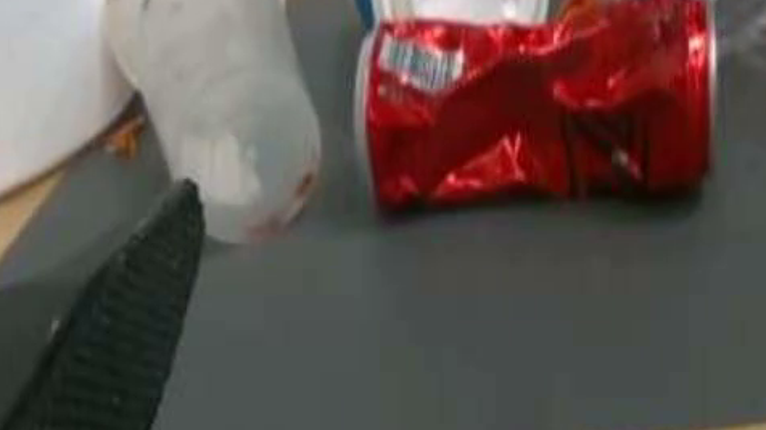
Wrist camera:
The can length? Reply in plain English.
Estimated 124 mm.
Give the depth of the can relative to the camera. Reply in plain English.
297 mm.
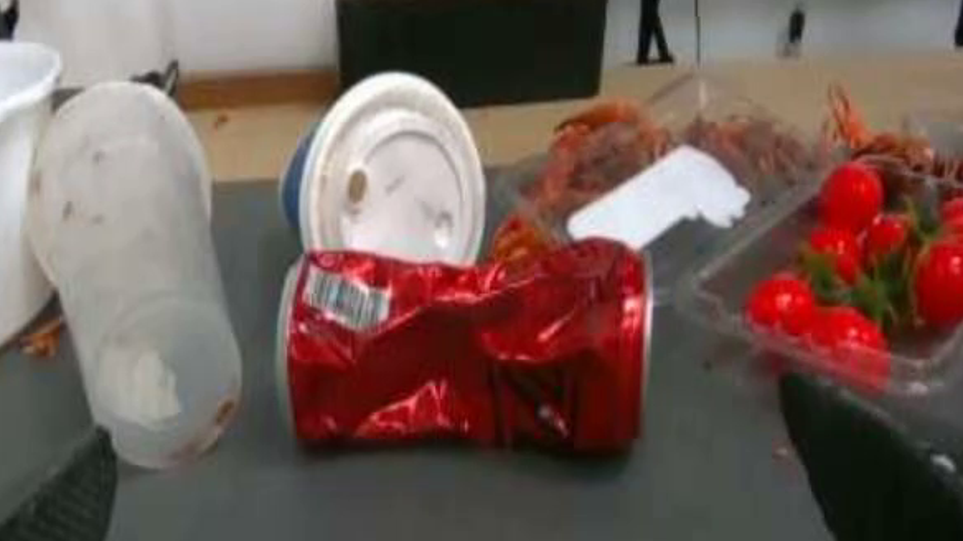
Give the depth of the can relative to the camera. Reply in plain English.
296 mm.
